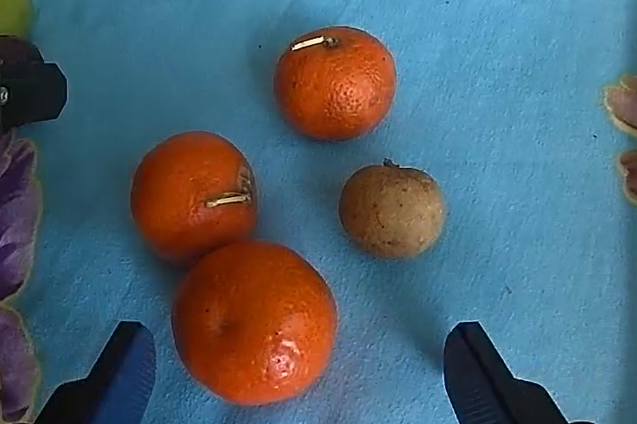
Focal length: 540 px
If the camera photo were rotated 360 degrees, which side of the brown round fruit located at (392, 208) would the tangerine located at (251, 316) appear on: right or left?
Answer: Left
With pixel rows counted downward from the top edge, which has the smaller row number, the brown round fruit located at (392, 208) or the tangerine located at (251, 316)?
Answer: The brown round fruit
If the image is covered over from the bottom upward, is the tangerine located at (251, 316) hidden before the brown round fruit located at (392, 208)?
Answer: Yes
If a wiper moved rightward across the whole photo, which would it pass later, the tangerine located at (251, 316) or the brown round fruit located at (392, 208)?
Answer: The brown round fruit
